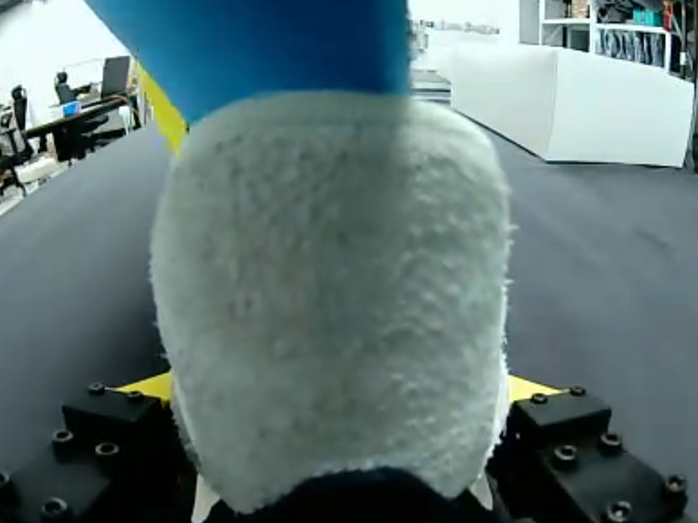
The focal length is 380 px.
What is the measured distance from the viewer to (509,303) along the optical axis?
7.39 inches

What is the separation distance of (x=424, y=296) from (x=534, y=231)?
23.7 centimetres

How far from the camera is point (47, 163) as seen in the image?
228.3 centimetres

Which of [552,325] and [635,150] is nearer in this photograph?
[552,325]

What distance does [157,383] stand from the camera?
88 mm

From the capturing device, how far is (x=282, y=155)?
0.161 ft

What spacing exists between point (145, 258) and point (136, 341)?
0.086 meters

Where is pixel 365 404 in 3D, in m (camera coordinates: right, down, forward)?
(0.003, 0.022, 0.056)

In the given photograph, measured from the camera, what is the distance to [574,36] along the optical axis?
11.573 feet

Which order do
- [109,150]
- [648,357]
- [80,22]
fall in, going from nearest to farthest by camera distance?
[648,357], [109,150], [80,22]

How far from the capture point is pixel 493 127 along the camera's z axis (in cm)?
54.0

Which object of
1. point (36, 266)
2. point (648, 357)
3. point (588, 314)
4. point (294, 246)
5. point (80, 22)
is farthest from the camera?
point (80, 22)

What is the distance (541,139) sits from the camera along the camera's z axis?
1.343 ft

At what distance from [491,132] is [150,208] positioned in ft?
1.590

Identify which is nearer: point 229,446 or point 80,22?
point 229,446

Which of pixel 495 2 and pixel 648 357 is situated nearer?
pixel 648 357

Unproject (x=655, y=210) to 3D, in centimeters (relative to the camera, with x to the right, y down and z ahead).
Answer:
(31.2, -4.5, 28.9)

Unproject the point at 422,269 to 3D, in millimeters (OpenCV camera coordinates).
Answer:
(11, 1, 54)

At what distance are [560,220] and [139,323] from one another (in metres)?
0.301

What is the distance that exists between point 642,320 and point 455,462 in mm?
177

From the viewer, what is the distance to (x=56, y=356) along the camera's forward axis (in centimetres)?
14.8

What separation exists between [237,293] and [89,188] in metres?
0.433

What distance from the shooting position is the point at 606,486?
4.8 centimetres
